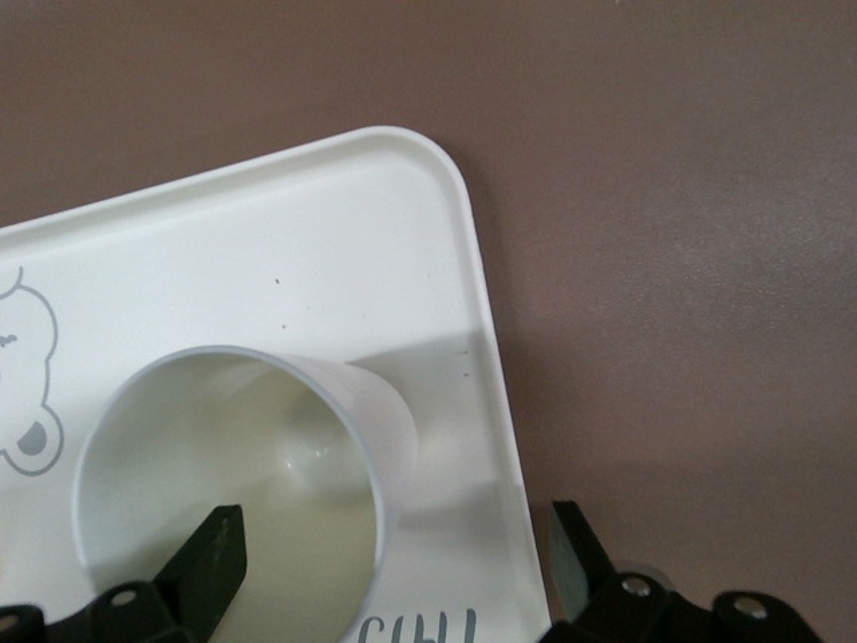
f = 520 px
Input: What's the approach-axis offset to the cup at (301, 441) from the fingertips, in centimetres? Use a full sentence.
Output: Along the gripper's pointing direction, the cup at (301, 441) lies ahead of the fingertips by 3.7 cm.
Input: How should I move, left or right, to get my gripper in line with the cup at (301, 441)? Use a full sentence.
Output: For alignment with the cup at (301, 441), the direction of travel is left.
